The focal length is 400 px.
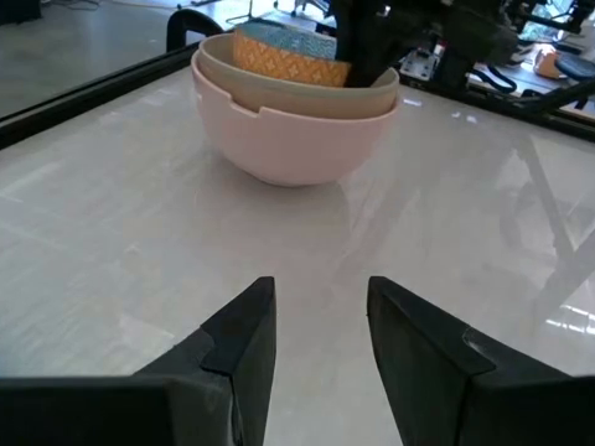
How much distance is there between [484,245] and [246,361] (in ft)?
1.139

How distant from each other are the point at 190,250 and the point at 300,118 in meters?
0.121

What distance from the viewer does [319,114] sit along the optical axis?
11.23 inches

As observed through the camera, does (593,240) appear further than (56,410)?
Yes

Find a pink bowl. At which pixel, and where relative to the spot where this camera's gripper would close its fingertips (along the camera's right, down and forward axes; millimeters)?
[288,143], offset (-14, -78, 184)

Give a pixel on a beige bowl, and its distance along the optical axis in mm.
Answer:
(368,97), 293 mm

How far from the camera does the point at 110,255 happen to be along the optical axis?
0.265 metres

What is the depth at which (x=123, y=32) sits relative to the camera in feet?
8.257

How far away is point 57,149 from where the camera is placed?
0.348 m

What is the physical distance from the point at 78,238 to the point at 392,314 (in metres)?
0.252

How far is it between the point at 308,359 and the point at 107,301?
0.411 feet

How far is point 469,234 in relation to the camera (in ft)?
1.235

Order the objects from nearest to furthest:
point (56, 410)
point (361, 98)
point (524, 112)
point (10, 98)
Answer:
point (56, 410)
point (361, 98)
point (524, 112)
point (10, 98)

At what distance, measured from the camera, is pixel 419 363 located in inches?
2.94

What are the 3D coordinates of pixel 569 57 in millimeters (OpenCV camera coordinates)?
(1931, -1175, 2895)

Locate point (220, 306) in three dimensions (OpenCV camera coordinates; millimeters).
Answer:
(-49, 53, 252)

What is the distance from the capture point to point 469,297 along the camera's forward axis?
1.009ft

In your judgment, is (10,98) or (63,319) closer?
(63,319)

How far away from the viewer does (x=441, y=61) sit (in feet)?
2.191
